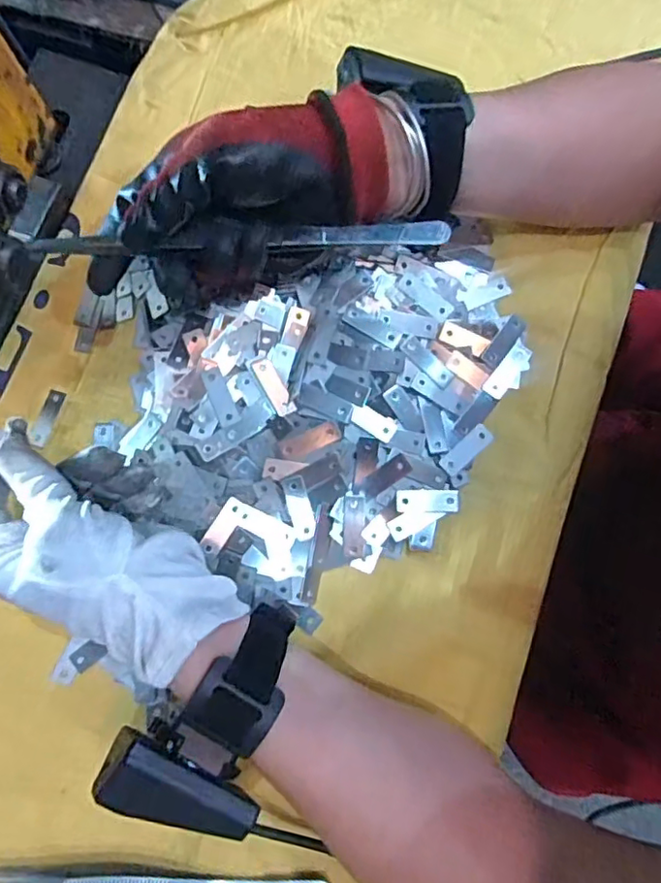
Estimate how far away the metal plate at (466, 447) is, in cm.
33.8
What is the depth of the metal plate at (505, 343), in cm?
35.1
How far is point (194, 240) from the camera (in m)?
0.306
